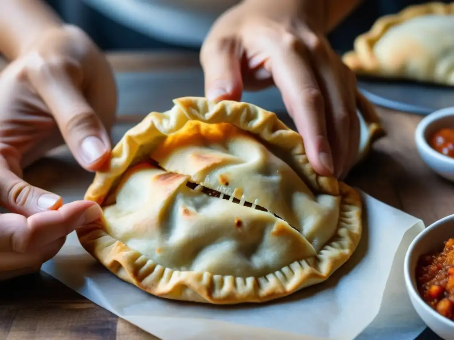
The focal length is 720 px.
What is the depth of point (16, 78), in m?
0.490
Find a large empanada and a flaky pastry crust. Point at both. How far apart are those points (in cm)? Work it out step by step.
Large empanada: at (220, 206), depth ~ 41.1 cm
Flaky pastry crust: at (209, 280), depth ~ 39.0 cm
Offset across the image ~ 4.0 cm
Depth offset = 41.1 - 39.0 = 2.1 cm
Distance = sqrt(offset across the image**2 + depth offset**2) = sqrt(4.0**2 + 2.1**2) = 4.5 cm
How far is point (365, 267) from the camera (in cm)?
41.6
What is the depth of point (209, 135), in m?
0.441
